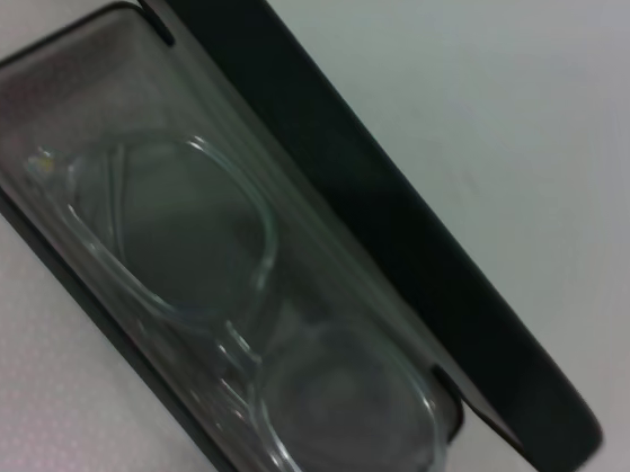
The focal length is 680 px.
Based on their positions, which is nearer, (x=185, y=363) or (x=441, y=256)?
(x=441, y=256)

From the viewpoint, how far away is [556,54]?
0.280m

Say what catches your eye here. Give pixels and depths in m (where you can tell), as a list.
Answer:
- glasses [201, 229]
- case [391, 231]: 0.153 m

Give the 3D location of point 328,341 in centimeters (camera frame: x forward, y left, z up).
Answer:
(20.4, -0.4, -3.2)

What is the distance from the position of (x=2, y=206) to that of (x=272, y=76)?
0.083m

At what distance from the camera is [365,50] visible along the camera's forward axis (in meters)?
0.239

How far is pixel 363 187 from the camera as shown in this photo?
151mm

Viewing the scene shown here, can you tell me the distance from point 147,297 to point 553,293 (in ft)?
0.467

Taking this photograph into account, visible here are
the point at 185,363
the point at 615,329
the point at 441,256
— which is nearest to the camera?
the point at 441,256

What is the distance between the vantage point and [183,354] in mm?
186

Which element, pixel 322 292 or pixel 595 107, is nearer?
pixel 322 292

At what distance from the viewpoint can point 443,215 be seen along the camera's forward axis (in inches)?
9.15

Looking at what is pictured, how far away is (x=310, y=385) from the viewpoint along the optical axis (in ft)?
0.651

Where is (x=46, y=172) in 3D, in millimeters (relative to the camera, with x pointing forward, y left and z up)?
(182, 71, 17)

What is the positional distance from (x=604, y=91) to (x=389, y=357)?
0.513 ft

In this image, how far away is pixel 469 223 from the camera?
0.236m

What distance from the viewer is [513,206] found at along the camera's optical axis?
9.69 inches

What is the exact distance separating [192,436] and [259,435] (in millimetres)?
19
